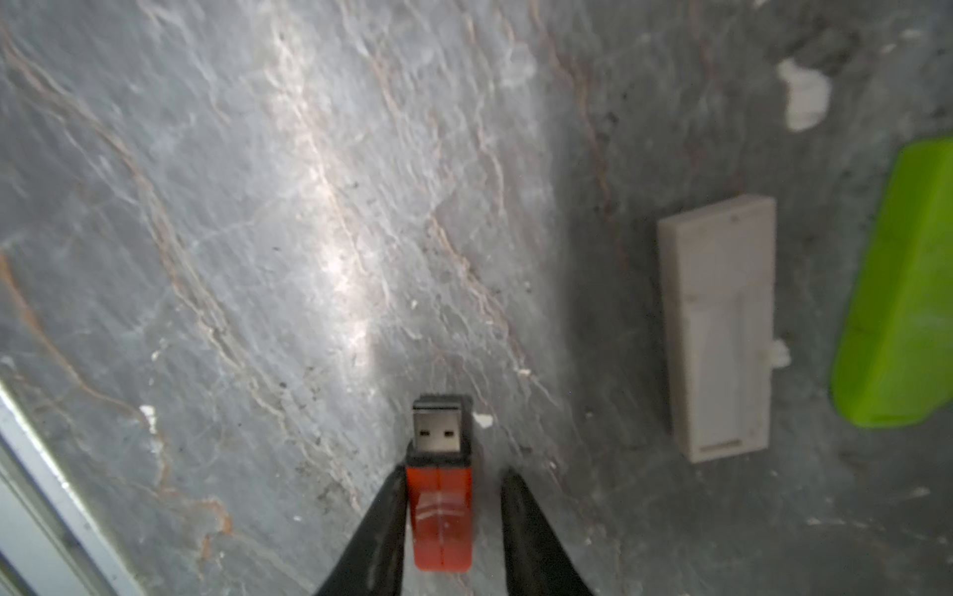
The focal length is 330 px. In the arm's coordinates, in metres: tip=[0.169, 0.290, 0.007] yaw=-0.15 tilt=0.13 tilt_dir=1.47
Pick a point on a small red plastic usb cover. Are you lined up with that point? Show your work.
Small red plastic usb cover: pixel (438, 450)
Spot straight below the gripper: (463, 489)
Offset right in the image ≈ -0.006 m
Offset up in the image ≈ 0.016 m
Image right, in the arm's axes = (cos(yaw), sin(yaw)) = (cos(-0.15), sin(-0.15)) = (0.989, -0.149)
Image up, in the arm's axes = (-sin(yaw), cos(yaw)) = (0.149, 0.989)
Move = offset right × image right + offset up × image up = -0.006 × (0.989, -0.149) + 0.016 × (0.149, 0.989) = (-0.004, 0.017) m
Target = tip + move = (0.169, 0.290) + (-0.004, 0.017) = (0.165, 0.307) m
Distance to move = √((-0.004)² + 0.017²) = 0.017 m
Lined up (within 0.02 m)? 0.017 < 0.02, so yes
